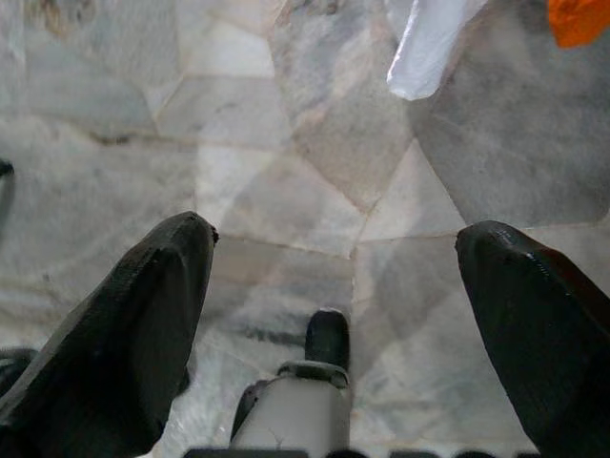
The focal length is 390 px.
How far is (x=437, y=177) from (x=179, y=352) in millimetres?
602

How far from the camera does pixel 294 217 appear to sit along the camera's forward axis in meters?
0.650

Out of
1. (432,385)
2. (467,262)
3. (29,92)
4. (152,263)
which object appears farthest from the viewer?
(29,92)

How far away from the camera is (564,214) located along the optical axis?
1.963ft

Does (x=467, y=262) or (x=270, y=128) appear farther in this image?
(x=270, y=128)

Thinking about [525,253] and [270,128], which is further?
[270,128]

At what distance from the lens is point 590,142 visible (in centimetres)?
59.8

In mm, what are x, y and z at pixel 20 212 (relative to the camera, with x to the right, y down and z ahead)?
(-534, -23, 721)

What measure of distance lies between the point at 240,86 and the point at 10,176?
476mm

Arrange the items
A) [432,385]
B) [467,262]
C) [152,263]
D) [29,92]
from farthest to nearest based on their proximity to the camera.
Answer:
[29,92]
[432,385]
[467,262]
[152,263]

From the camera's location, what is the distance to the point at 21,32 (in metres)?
0.755

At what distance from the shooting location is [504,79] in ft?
2.025

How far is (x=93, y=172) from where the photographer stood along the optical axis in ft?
2.318

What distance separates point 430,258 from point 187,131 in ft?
1.551

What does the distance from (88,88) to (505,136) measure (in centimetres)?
74.8

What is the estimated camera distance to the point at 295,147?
25.96 inches

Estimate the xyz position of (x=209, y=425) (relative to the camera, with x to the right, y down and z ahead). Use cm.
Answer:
(-15.8, 33.0, 63.3)

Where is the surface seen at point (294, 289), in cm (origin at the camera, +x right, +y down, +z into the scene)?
(-1.6, 10.7, 63.9)

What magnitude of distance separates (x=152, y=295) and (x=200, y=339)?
0.628m

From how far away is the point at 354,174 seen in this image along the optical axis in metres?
0.642

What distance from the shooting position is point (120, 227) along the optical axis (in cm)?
68.9

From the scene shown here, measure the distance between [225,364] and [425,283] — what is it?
35.4 cm
